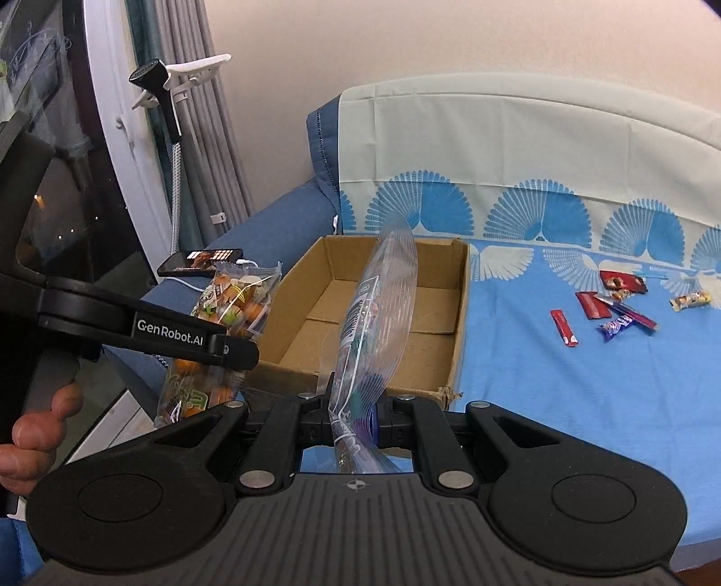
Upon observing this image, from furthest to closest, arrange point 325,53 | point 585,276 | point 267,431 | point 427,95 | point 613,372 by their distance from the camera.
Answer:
point 325,53 > point 427,95 > point 585,276 > point 613,372 > point 267,431

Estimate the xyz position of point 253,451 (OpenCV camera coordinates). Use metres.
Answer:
(-0.023, 0.033, 0.067)

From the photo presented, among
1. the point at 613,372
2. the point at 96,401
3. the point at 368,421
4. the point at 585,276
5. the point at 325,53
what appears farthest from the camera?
the point at 96,401

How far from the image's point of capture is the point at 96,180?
2.989ft

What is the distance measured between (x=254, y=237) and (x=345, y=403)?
613mm

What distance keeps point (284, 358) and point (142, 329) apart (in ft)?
1.360

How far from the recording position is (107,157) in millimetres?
876

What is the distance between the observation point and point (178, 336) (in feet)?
0.477

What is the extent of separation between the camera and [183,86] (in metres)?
0.687

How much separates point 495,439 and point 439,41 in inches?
39.00

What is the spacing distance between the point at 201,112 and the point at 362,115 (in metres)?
0.582

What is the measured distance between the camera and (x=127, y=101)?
82.0cm

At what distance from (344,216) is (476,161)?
0.361 meters

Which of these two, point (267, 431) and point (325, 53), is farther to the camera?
point (325, 53)

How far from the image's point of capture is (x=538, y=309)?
0.574 metres

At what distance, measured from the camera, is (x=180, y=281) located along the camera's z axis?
516 millimetres

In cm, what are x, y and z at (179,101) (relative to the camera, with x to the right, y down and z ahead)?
(-49.9, -56.1, 72.5)

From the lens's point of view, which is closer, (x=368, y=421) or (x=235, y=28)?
(x=368, y=421)

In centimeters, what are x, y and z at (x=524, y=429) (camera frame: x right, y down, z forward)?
(4.2, 3.2, 7.4)

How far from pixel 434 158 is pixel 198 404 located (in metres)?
0.730

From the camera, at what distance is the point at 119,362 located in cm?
39.9

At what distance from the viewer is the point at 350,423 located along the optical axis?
9.7 centimetres

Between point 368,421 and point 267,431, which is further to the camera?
point 368,421
